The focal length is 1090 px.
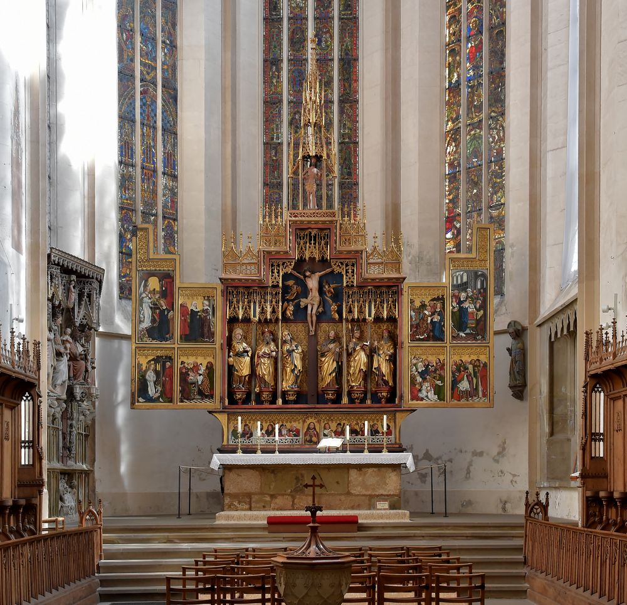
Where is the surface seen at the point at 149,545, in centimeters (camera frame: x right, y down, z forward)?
(-253, 375, 1675)

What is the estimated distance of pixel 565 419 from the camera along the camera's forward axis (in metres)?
21.4

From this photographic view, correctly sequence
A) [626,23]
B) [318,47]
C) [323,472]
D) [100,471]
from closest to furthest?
[626,23]
[323,472]
[100,471]
[318,47]

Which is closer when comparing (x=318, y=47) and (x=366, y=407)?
(x=366, y=407)

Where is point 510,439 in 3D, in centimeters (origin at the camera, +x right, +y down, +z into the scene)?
(424, 294, 2341)

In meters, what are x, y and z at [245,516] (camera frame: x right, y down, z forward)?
(-1.16, 3.64, 18.50)

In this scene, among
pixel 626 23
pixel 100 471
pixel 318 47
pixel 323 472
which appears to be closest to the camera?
pixel 626 23

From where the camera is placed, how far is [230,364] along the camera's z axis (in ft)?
65.8

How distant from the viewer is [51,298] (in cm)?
1875

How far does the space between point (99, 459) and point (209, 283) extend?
570 centimetres

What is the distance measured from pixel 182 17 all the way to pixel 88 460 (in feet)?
37.2

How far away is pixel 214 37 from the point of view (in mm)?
26391

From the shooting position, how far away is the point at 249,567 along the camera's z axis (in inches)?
458

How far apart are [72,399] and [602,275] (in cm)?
967

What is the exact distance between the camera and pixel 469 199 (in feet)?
83.3

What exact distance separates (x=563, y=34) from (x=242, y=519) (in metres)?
11.5

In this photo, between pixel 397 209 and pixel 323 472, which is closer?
pixel 323 472

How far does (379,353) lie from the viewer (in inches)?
790

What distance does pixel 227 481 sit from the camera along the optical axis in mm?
19078

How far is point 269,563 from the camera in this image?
1275 centimetres

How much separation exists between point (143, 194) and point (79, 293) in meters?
6.02

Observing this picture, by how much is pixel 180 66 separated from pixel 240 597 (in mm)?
16915
